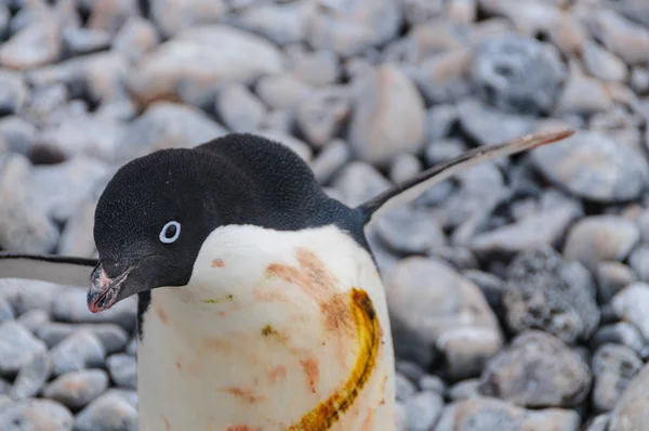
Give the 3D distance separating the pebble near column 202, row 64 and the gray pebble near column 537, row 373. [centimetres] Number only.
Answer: 51.2
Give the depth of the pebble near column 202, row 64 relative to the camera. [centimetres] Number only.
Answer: 138.4
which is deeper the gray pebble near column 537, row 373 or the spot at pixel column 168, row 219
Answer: gray pebble near column 537, row 373
